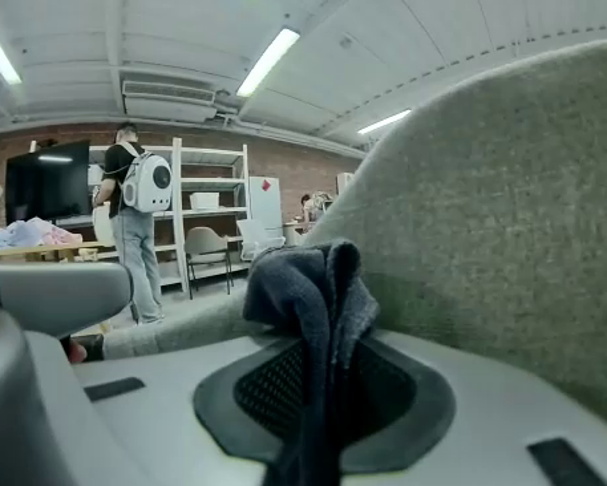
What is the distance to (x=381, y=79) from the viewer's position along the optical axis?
2.44 metres

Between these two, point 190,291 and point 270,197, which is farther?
point 270,197

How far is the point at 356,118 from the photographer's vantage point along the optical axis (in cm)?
348.0

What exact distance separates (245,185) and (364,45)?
8.387 feet

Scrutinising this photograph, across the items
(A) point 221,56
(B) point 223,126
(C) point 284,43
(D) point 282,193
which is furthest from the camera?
(D) point 282,193

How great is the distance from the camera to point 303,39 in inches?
67.08

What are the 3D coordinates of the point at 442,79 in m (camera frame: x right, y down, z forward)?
(2.071, -2.484, 2.027)

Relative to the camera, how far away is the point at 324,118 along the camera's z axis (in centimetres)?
380.1

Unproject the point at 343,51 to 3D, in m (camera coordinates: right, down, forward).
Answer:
(0.451, -2.476, 1.903)

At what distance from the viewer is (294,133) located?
3728mm

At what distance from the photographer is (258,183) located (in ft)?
10.11

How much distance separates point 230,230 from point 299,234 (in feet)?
3.97

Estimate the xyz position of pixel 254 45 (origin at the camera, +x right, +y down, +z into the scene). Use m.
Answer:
(-0.666, -2.331, 1.757)

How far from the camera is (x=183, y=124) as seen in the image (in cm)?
275.1

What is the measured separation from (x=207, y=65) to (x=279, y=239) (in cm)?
265.3

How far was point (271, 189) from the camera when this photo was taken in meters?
3.22

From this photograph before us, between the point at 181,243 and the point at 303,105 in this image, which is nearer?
the point at 181,243

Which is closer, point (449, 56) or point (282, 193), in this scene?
point (449, 56)

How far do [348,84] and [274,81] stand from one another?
1199 mm

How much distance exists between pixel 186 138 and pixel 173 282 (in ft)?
7.53

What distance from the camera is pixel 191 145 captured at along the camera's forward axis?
297.4 centimetres

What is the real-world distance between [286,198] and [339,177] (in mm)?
1724

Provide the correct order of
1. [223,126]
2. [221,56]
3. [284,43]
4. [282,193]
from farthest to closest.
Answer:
[282,193] → [223,126] → [221,56] → [284,43]
